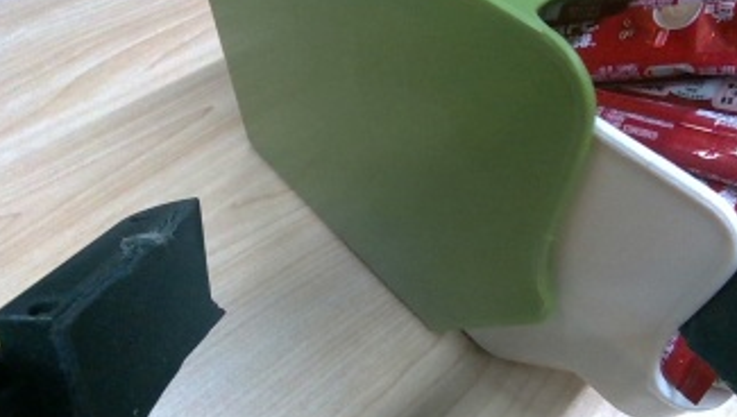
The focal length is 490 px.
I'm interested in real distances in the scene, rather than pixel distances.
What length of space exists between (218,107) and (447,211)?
158 millimetres

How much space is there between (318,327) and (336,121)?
0.08 metres

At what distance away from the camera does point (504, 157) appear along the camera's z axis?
93mm

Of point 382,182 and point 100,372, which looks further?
point 382,182

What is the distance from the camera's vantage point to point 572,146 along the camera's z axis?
7.7 centimetres

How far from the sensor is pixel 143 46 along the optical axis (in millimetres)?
265

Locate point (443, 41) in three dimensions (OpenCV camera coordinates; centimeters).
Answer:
(1.4, -3.0, 8.9)

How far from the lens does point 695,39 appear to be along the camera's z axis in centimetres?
13.4

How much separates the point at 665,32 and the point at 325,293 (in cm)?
14.1

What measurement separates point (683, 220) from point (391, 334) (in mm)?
122

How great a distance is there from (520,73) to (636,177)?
0.02m

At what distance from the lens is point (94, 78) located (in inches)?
9.91

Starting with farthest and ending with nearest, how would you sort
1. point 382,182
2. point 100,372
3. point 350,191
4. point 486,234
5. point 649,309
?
point 350,191 > point 382,182 > point 486,234 > point 649,309 > point 100,372

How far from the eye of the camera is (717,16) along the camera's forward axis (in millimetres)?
132

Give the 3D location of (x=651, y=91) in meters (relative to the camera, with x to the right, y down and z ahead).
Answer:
(0.085, -0.035, 0.143)

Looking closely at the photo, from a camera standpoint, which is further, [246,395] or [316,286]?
[316,286]

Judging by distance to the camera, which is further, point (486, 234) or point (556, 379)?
point (556, 379)

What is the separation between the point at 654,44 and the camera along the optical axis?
0.14 meters

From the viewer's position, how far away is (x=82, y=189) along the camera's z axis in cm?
21.4

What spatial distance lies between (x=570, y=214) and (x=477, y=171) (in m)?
0.02

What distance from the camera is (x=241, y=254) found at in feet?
0.64

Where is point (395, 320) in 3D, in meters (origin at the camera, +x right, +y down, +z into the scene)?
(0.010, 0.041, 0.181)

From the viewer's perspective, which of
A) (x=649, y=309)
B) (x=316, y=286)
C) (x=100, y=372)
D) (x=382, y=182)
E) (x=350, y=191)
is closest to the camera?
(x=100, y=372)
